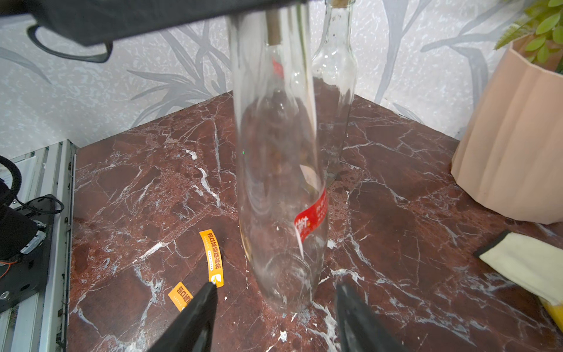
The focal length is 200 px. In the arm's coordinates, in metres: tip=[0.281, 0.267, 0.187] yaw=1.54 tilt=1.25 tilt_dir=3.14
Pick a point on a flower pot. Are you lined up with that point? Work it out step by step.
Flower pot: pixel (507, 162)
Going straight down, the gripper lands at: (288, 346)
Offset right in the picture ≈ 0.291 m
Offset up in the picture ≈ 0.165 m
Picture right, in the arm's axes = (cos(yaw), sin(yaw)) = (cos(1.54), sin(1.54)) = (0.031, 1.000)
Picture up, in the arm's axes = (-sin(yaw), cos(yaw)) = (-1.000, 0.031)
Move = offset right × picture right + offset up × picture up = 0.291 × (0.031, 1.000) + 0.165 × (-1.000, 0.031) = (-0.156, 0.296) m
Target = tip + move = (0.281, 0.267) + (-0.156, 0.296) = (0.125, 0.563) m
Distance to move = √((-0.156)² + 0.296²) = 0.335 m
Lined up (within 0.02 m)? 0.335 ≥ 0.02, so no
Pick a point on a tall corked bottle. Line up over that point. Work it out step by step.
Tall corked bottle: pixel (335, 64)
Going straight down, the gripper lands at: (288, 346)
Offset right in the picture ≈ 0.066 m
Offset up in the picture ≈ 0.212 m
Picture right, in the arm's axes = (cos(yaw), sin(yaw)) = (cos(1.54), sin(1.54)) = (0.031, 1.000)
Picture up, in the arm's axes = (-sin(yaw), cos(yaw)) = (-1.000, 0.031)
Move = offset right × picture right + offset up × picture up = 0.066 × (0.031, 1.000) + 0.212 × (-1.000, 0.031) = (-0.210, 0.073) m
Target = tip + move = (0.281, 0.267) + (-0.210, 0.073) = (0.071, 0.340) m
Distance to move = √((-0.210)² + 0.073²) = 0.222 m
Lined up to begin with (within 0.02 m)? 0.222 ≥ 0.02, so no
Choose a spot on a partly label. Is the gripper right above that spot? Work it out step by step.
Partly label: pixel (208, 236)
Going straight down, the gripper lands at: (288, 346)
Offset right in the picture ≈ -0.112 m
Offset up in the picture ≈ 0.114 m
Picture right, in the arm's axes = (cos(yaw), sin(yaw)) = (cos(1.54), sin(1.54)) = (0.031, 1.000)
Picture up, in the arm's axes = (-sin(yaw), cos(yaw)) = (-1.000, 0.031)
Move = offset right × picture right + offset up × picture up = -0.112 × (0.031, 1.000) + 0.114 × (-1.000, 0.031) = (-0.117, -0.108) m
Target = tip + move = (0.281, 0.267) + (-0.117, -0.108) = (0.164, 0.159) m
Distance to move = √((-0.117)² + (-0.108)²) = 0.159 m
Lined up (within 0.02 m)? 0.159 ≥ 0.02, so no
